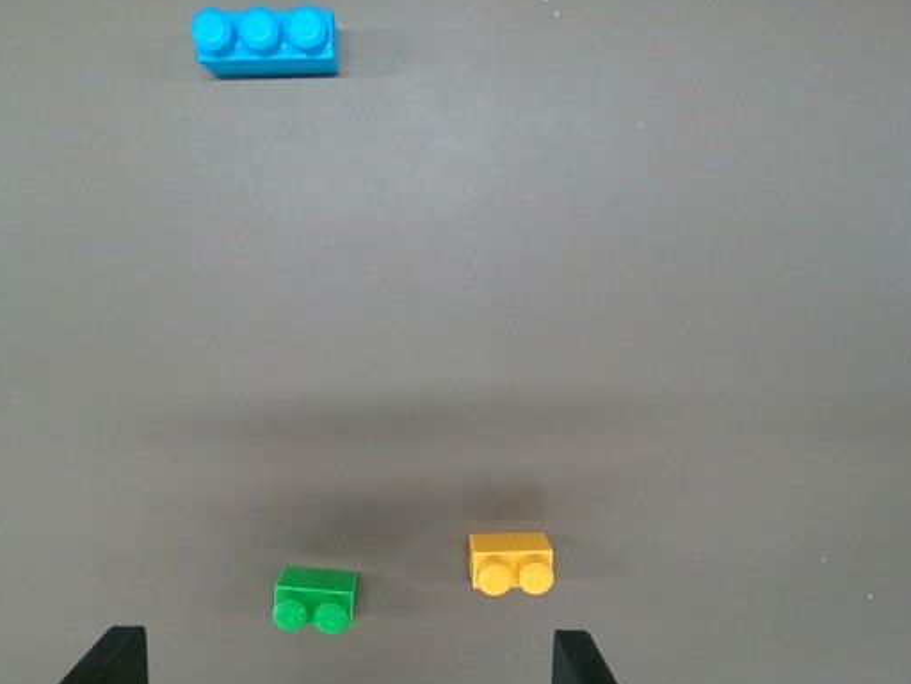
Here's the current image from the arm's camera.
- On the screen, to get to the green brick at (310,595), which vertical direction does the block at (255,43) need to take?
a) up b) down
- b
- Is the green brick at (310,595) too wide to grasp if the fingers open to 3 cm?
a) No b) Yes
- b
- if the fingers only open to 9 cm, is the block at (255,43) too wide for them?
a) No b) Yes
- a
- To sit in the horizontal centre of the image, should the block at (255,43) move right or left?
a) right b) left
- a
